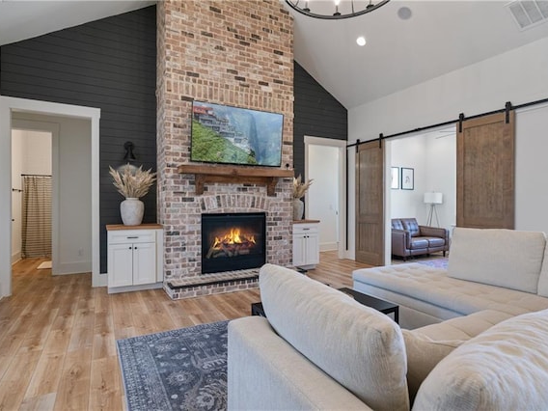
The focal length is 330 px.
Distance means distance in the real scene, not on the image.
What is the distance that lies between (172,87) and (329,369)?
4128 millimetres

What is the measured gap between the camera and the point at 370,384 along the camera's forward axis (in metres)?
0.80

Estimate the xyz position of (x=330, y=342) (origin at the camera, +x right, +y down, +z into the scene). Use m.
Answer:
(0.16, 0.38, 0.90)

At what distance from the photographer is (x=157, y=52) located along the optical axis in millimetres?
4753

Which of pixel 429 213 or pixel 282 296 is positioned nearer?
pixel 282 296

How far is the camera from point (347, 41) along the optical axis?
5.12 m

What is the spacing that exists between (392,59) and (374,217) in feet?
8.88

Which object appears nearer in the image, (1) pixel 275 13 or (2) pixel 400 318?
(2) pixel 400 318

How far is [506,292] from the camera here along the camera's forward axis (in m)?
2.38

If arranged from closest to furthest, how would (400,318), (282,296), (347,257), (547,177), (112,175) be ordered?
(282,296), (400,318), (547,177), (112,175), (347,257)

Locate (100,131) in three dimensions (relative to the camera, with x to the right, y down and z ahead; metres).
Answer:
(-2.40, -1.02, 4.56)

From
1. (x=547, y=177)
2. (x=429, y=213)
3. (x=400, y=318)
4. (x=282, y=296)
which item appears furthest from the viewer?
(x=429, y=213)

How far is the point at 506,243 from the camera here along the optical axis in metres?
2.57

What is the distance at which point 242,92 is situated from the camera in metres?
4.71

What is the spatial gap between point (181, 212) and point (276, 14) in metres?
3.32

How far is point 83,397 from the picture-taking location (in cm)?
196

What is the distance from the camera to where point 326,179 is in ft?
26.7

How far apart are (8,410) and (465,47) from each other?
5.74m

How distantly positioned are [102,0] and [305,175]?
13.1 feet

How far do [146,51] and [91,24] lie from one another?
0.73 m

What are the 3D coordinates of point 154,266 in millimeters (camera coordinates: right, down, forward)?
(-1559, 802, 4298)

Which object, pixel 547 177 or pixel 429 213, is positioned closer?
pixel 547 177

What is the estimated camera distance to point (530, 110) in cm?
389
